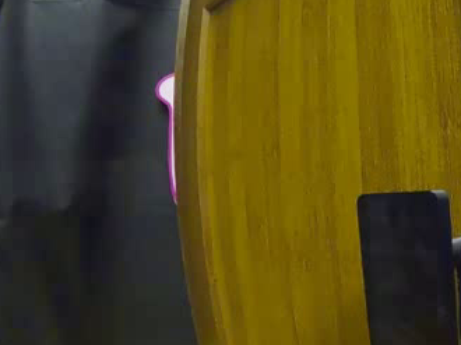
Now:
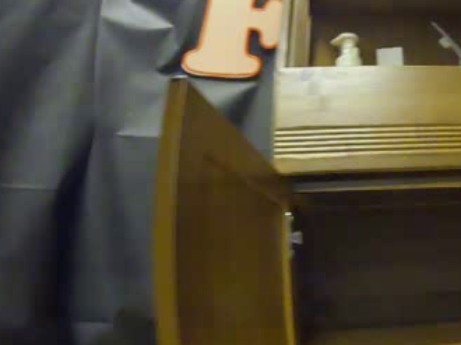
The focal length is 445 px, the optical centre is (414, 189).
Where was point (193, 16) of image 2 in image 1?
out of view
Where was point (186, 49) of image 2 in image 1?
out of view
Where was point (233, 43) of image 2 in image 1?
out of view
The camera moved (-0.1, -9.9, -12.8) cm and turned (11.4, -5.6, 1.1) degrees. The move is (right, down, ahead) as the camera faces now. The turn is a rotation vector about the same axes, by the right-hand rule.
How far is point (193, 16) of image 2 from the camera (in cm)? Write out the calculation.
Match in image 1: out of view, so can't triangulate
Depth ≈ 77.9 cm
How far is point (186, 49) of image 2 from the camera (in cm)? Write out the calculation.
Match in image 1: out of view, so can't triangulate
Depth ≈ 75.8 cm
